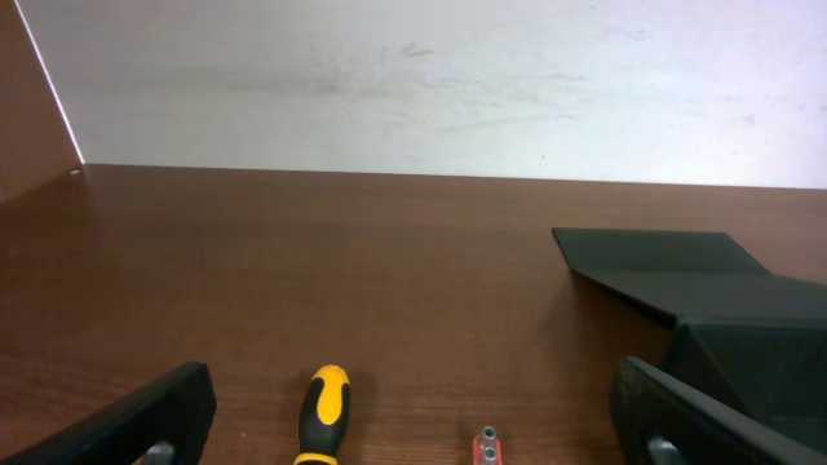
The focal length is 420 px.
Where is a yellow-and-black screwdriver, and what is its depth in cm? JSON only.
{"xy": [326, 407], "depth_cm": 24.8}
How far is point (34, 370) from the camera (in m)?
0.306
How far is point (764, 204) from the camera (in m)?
0.562
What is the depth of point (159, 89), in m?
0.583
